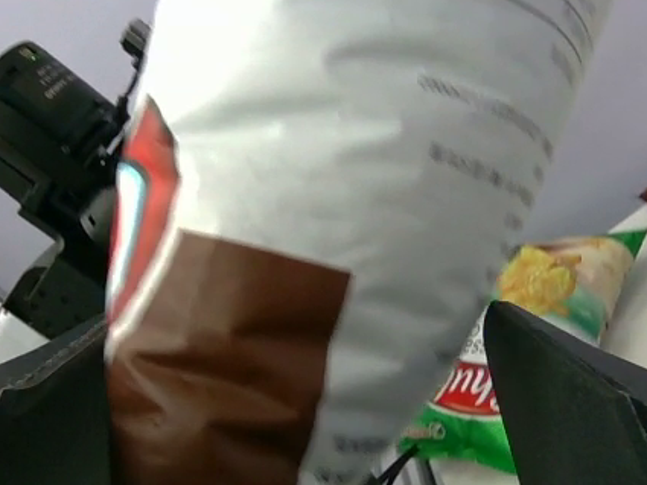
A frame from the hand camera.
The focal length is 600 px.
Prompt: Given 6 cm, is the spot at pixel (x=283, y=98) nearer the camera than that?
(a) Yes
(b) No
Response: b

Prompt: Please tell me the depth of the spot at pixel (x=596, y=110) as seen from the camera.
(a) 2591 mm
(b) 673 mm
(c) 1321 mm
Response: b

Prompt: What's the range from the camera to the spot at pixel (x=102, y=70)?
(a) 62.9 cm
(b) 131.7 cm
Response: a

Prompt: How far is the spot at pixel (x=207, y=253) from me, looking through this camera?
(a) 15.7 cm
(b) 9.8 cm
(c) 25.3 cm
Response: b

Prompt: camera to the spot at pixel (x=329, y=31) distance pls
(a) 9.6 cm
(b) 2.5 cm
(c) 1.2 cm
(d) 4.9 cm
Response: a

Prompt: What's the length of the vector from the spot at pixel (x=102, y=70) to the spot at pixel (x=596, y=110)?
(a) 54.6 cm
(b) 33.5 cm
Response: a

